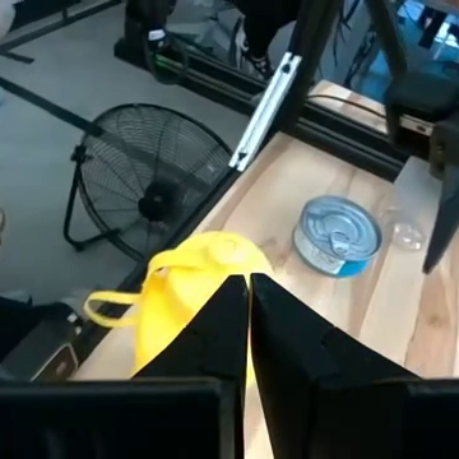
How much jaw opening does the small tin require (cm)? -> 7.9
